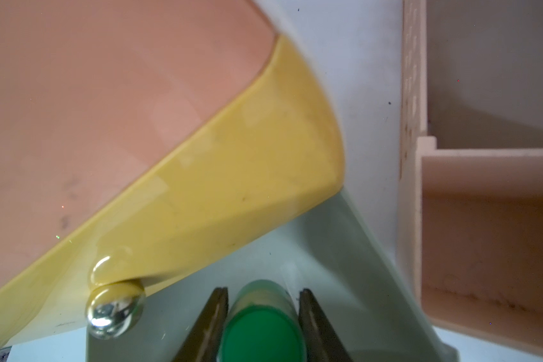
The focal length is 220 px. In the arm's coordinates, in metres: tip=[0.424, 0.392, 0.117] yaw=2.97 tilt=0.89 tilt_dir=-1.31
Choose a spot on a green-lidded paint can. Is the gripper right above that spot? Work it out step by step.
Green-lidded paint can: at (263, 336)
Where the gripper would land: (259, 300)
Gap right in the image ~ 0.012 m
Gap up in the image ~ -0.006 m
Image right, in the arm's axes = (cos(yaw), sin(yaw)) = (cos(2.97), sin(2.97)) = (-0.985, 0.171)
Image up, in the arm's axes = (-sin(yaw), cos(yaw)) = (-0.171, -0.985)
Move = gap right * image right + gap up * image up = 0.012 * (-0.985, 0.171) + (-0.006) * (-0.171, -0.985) = (-0.011, 0.008) m
New position = tip + move = (0.424, 0.392) + (-0.011, 0.008) = (0.413, 0.400) m
Length of the move = sqrt((-0.011)**2 + 0.008**2) = 0.014 m
Lined up (within 0.02 m)? 0.014 < 0.02, so yes
